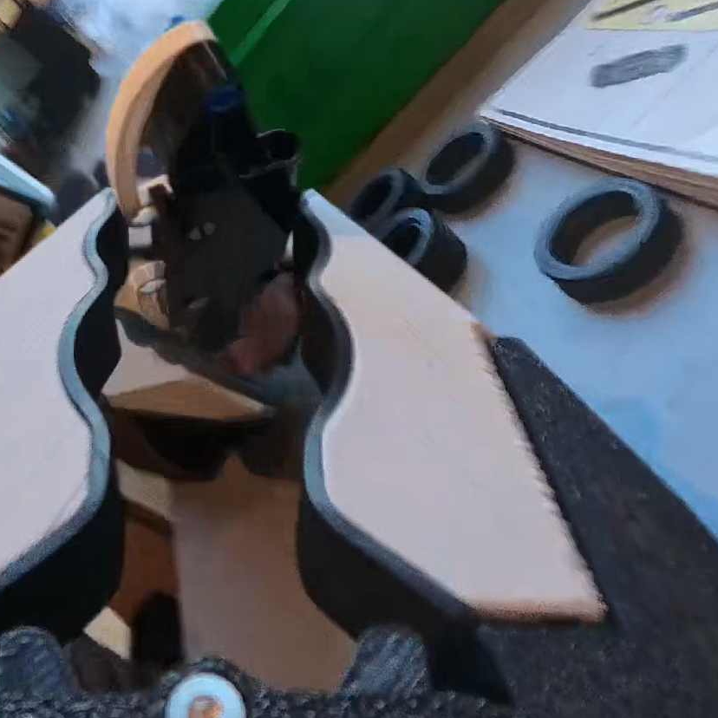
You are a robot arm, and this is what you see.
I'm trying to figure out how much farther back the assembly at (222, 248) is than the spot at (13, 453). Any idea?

5.6 cm.

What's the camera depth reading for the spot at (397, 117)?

42.9 cm.

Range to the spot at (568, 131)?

28.7 cm.

